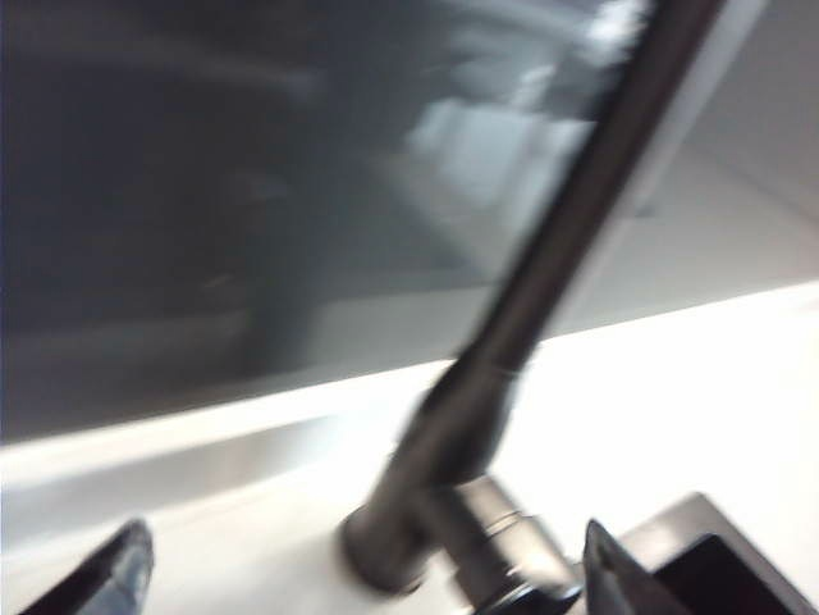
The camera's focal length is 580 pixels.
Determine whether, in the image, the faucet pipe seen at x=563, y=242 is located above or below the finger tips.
above
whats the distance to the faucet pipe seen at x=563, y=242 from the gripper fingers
0.112 m
